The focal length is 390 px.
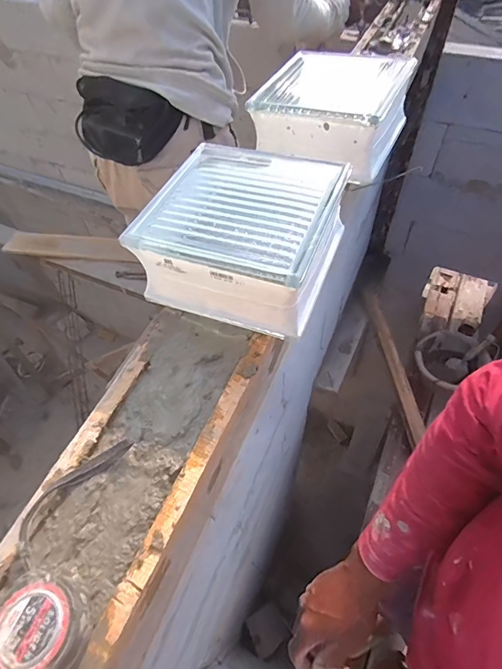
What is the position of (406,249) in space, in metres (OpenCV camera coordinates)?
(0.731, -0.399, 1.836)

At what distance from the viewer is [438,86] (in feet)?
4.261

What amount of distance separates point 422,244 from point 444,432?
158.8 centimetres

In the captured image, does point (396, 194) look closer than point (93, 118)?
No

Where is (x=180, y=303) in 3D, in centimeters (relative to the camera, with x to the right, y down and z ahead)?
(-8.0, -3.5, 44.2)

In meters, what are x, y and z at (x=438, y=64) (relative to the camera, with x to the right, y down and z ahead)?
(0.609, -0.879, 1.271)

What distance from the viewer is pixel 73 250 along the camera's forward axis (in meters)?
2.183

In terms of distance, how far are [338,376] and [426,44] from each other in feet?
3.639

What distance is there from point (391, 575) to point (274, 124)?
0.583 m

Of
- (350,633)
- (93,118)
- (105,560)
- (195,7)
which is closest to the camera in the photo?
(105,560)

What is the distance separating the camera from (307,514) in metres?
2.546

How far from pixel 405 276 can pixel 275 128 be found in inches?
61.77

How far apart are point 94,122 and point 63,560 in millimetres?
790

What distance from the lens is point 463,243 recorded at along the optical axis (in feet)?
5.498

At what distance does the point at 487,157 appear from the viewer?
1.374 meters

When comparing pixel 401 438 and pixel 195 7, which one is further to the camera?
pixel 401 438

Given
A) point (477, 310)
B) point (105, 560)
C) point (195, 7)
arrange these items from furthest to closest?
1. point (477, 310)
2. point (195, 7)
3. point (105, 560)

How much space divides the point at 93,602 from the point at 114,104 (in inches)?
31.91

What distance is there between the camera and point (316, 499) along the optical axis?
2609mm

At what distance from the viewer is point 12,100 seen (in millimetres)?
2143

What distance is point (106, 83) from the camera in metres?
0.778

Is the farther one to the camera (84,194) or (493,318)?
(84,194)

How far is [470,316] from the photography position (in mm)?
1790
